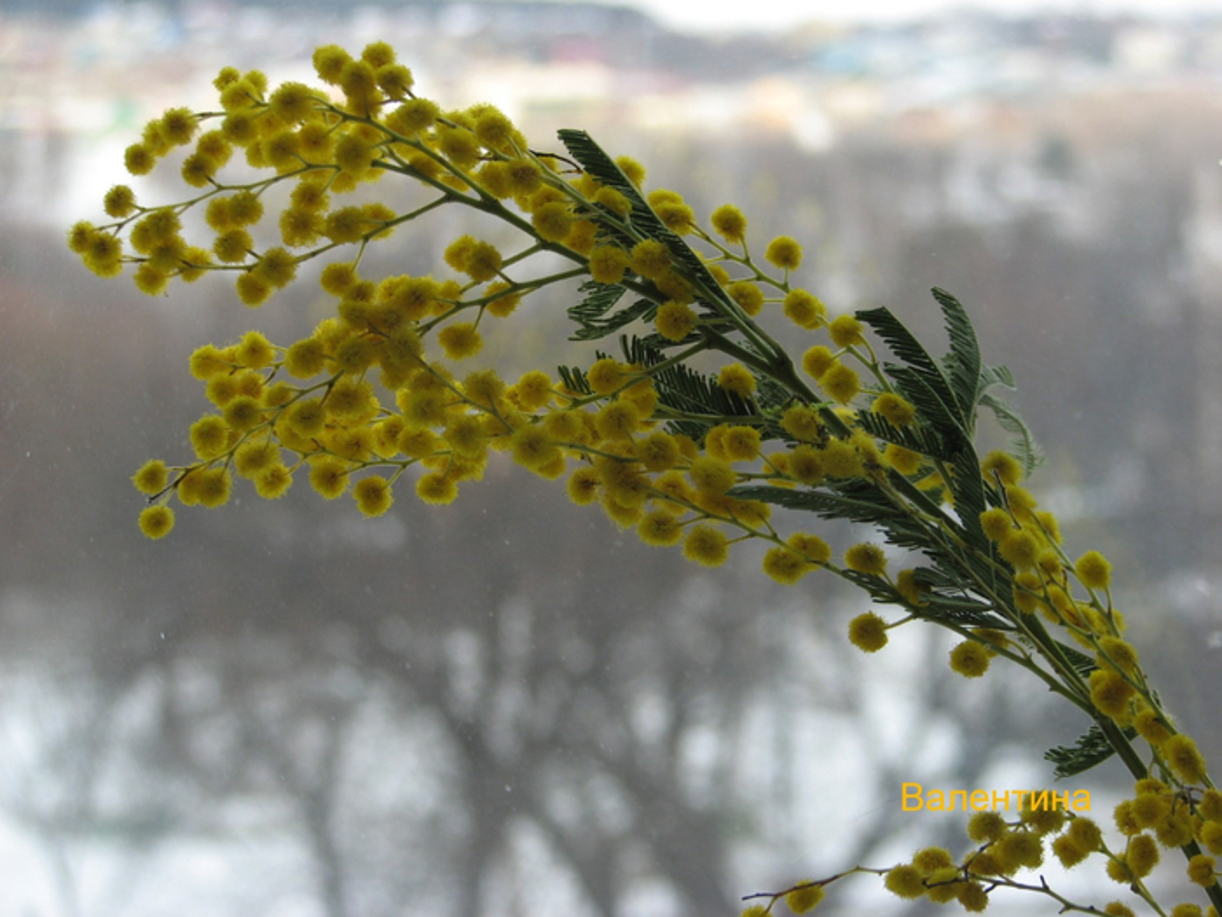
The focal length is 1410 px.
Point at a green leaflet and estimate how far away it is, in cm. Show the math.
Location: (961, 355)
Edges: (945, 290), (969, 434)
Size in pixels = √((969 - 945)² + (434 - 290)²) = 146 px
True size ≈ 2.6 cm
Distance = focal length × true size / size in pixels = 1410 × 2.6 / 146 = 25.1 cm
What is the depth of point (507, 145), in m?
0.23
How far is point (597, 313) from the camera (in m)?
0.24
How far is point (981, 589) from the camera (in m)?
0.23
